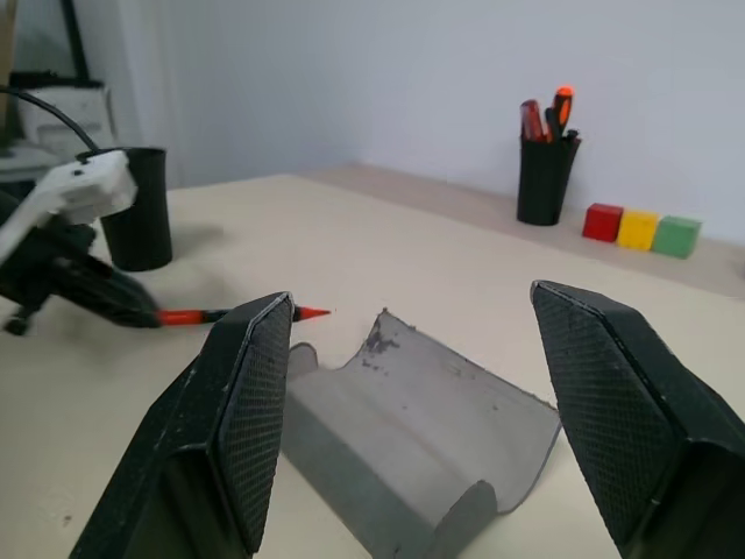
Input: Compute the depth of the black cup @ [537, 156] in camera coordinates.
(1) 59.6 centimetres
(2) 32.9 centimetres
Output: (1)
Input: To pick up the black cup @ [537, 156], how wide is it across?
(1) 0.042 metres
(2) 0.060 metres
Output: (2)
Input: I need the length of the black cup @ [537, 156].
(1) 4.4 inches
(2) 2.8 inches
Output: (1)
